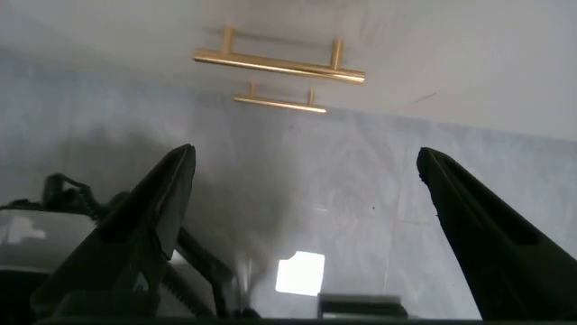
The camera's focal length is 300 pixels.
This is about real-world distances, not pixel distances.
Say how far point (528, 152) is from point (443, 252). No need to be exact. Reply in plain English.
32 cm

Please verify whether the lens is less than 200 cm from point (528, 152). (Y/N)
Y.

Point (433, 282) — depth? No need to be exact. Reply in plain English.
Approximately 71 cm.

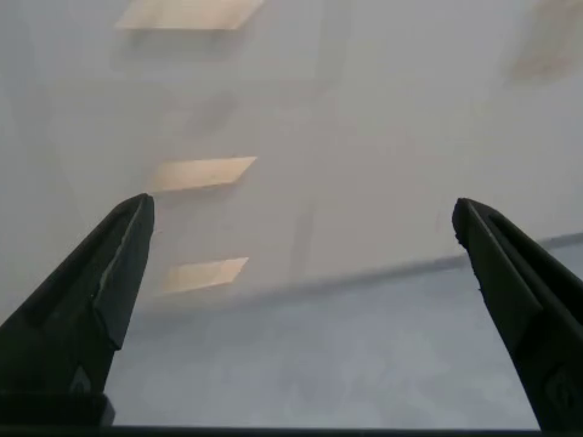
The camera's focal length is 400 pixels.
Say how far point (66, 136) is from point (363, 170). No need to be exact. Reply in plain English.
49 cm

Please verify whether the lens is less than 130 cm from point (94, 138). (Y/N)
Y.

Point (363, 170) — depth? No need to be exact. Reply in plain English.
Approximately 75 cm.

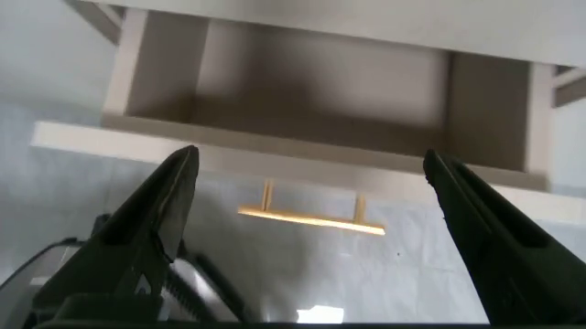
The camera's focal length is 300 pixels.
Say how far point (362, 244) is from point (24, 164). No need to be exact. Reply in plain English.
83 cm

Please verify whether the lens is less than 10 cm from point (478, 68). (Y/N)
N.

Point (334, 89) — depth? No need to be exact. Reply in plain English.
Approximately 40 cm.

